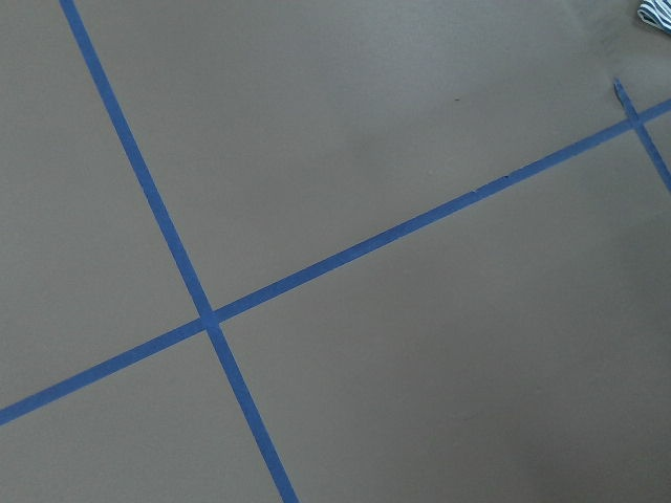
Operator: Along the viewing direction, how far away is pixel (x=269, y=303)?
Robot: 0.369 m
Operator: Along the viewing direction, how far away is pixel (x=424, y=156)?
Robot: 0.401 m
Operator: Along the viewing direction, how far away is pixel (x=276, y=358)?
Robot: 0.363 m
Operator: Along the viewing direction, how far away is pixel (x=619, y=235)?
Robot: 0.411 m
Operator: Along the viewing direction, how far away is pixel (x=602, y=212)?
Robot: 0.412 m
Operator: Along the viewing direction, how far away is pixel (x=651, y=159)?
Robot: 0.426 m
